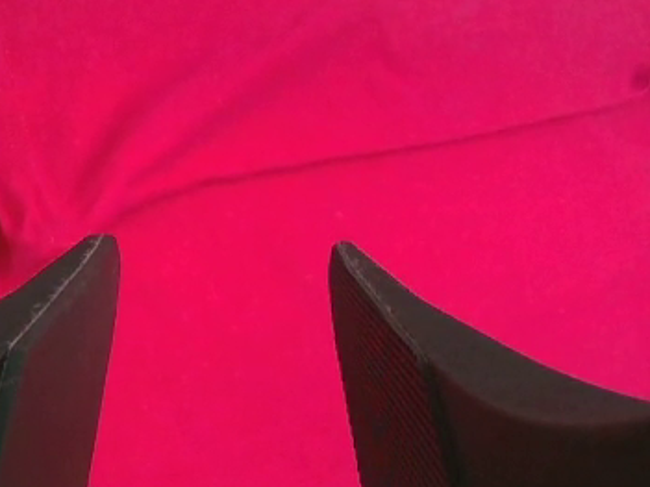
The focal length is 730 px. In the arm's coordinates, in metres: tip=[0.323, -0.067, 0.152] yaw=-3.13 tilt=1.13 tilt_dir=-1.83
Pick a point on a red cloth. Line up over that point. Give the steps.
Red cloth: at (565, 121)
Where the gripper would land: (45, 272)
Offset right in the picture ~ 0.287 m
Offset up in the picture ~ 0.089 m
Picture right, in the arm's axes = (cos(yaw), sin(yaw)) = (cos(-3.13), sin(-3.13)) = (-1.000, -0.012)
Picture up, in the arm's axes = (-sin(yaw), cos(yaw)) = (0.012, -1.000)
Move = offset right * picture right + offset up * picture up = 0.287 * (-1.000, -0.012) + 0.089 * (0.012, -1.000) = (-0.286, -0.092) m
Target = tip + move = (0.323, -0.067) + (-0.286, -0.092) = (0.037, -0.159) m
Length of the move = sqrt((-0.286)**2 + (-0.092)**2) = 0.300 m
Lined up to begin with (within 0.02 m)? 0.300 >= 0.02, so no
